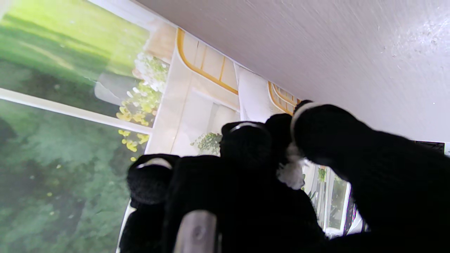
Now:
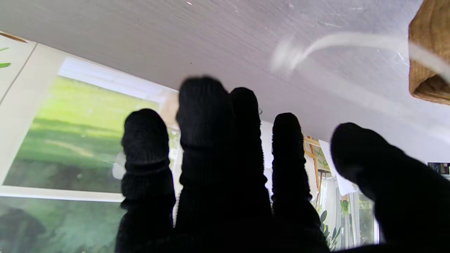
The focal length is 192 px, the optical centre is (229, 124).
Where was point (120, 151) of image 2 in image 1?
[104, 71]
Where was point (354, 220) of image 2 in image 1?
[328, 189]
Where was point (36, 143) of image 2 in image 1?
[8, 42]
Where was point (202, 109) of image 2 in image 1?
moved
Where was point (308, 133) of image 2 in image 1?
[298, 92]
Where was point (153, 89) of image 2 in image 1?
[143, 14]
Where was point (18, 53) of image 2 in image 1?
out of view
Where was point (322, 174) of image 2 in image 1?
hidden
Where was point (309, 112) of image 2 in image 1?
[304, 60]
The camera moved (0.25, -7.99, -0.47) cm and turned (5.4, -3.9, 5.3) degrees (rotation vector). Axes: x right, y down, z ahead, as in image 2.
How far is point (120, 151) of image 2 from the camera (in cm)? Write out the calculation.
Match in image 1: (104, 71)
Lens distortion: small
Corrected for the turn = (104, 71) rotated by (-5.4, 3.9, -5.3) degrees = (121, 102)
Disparity in y = 102 - 151 = -49 px
Pixels from centre = 102 - 124 = -22 px
Depth = (focal length * move down - pixels from centre * move ahead) / disparity = (192 * (-7.99) - (-22) * (-0.47)) / (-49) = (-1534.08 - 10.34) / (-49) = -1544.42 / (-49) = 31.5 cm
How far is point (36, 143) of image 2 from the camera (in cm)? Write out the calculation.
Match in image 1: (8, 42)
Lens distortion: too large to triangulate
Depth: about 26.1 cm
